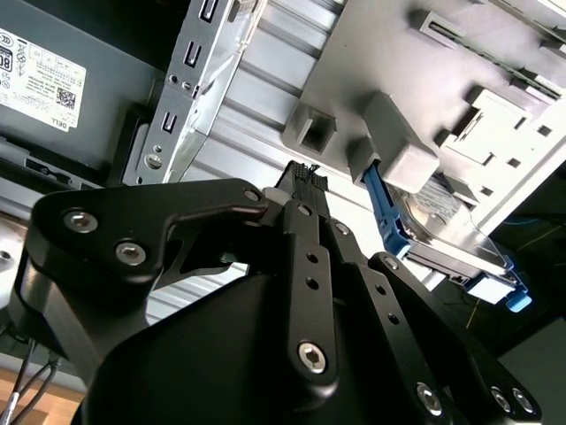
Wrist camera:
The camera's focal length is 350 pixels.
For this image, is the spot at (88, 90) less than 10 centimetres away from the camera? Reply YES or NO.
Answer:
NO
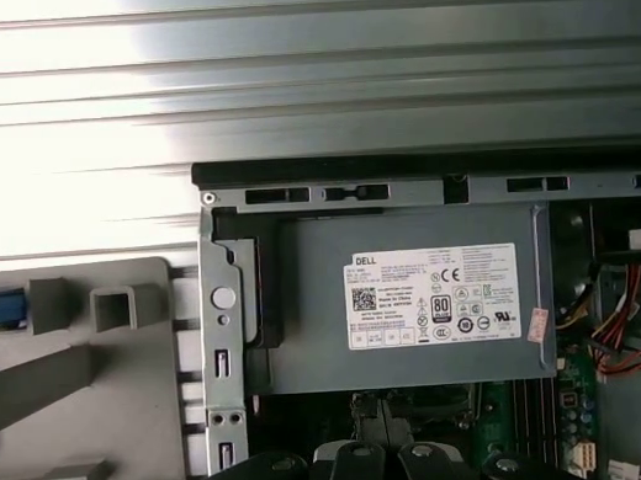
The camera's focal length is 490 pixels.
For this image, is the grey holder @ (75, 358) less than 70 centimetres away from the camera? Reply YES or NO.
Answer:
YES
